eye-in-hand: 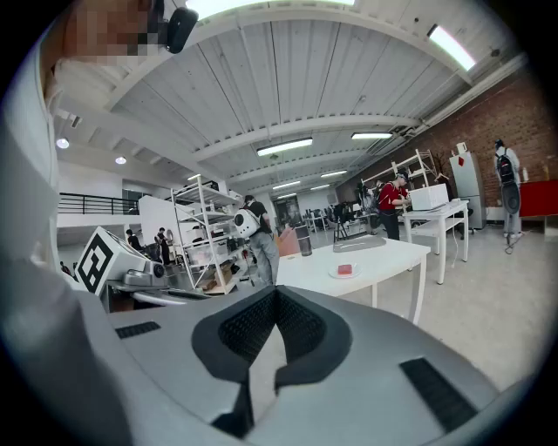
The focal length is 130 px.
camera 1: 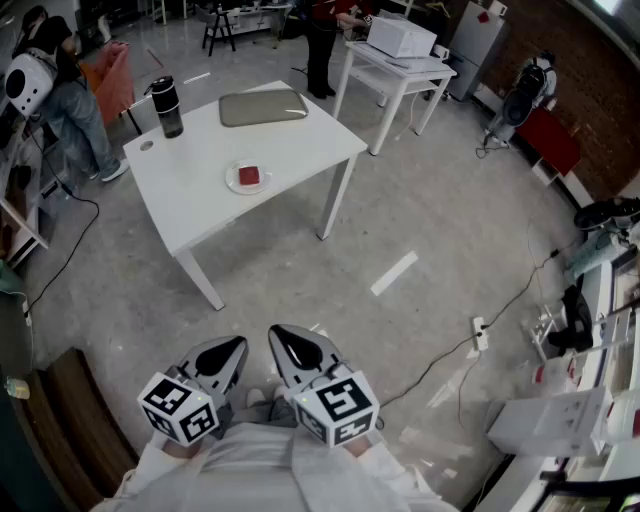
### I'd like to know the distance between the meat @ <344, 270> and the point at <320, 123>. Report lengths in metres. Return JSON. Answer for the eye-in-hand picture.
{"answer_m": 2.74}

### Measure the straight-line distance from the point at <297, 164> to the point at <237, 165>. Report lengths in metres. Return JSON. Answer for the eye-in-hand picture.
{"answer_m": 1.93}

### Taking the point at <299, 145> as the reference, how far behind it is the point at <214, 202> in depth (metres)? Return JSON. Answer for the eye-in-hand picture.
{"answer_m": 0.49}

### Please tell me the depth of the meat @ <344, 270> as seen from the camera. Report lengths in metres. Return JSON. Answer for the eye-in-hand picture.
{"answer_m": 0.52}

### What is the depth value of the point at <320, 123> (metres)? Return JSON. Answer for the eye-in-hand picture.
{"answer_m": 2.17}

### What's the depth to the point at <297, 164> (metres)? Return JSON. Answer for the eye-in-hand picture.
{"answer_m": 4.16}

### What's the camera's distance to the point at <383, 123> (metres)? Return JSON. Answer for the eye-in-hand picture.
{"answer_m": 2.13}

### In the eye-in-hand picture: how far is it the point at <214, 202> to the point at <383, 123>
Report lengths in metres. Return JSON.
{"answer_m": 4.44}

